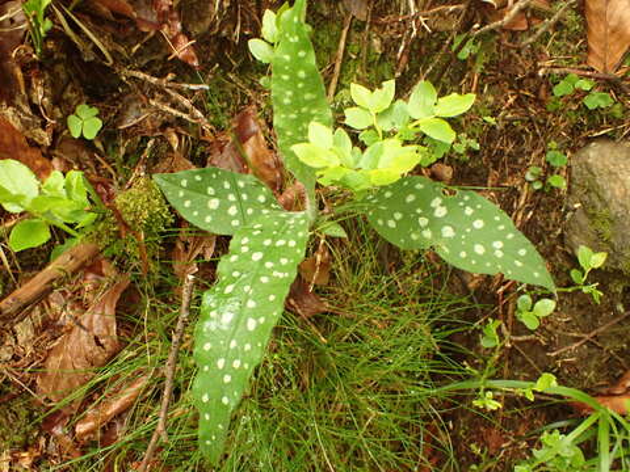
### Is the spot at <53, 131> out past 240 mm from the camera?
Yep.

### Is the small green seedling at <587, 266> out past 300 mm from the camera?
Yep.

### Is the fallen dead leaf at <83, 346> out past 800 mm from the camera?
Nope.

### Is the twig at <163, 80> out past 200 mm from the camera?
Yep.

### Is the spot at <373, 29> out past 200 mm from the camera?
Yep.

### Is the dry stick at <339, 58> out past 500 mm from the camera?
Nope.

